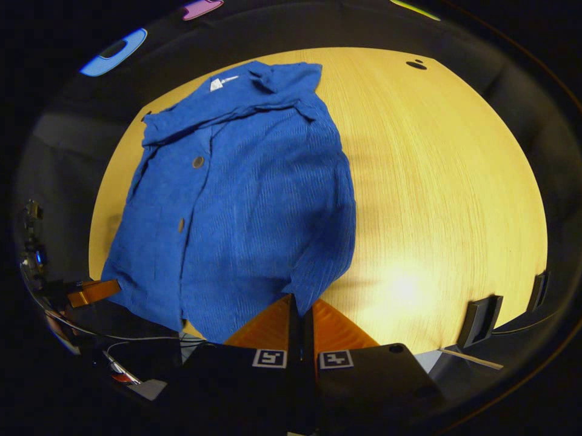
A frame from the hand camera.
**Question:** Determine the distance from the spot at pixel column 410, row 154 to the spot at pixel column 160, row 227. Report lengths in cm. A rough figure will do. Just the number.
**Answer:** 37

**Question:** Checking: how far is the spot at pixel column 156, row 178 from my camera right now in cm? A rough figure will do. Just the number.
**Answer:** 29

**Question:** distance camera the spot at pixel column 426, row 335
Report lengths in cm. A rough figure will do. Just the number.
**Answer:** 13

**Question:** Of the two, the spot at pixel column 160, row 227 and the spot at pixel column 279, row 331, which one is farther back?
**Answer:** spot at pixel column 160, row 227

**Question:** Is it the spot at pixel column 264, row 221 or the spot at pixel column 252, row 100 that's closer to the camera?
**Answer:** spot at pixel column 264, row 221

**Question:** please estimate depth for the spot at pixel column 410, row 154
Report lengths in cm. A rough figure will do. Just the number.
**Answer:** 20

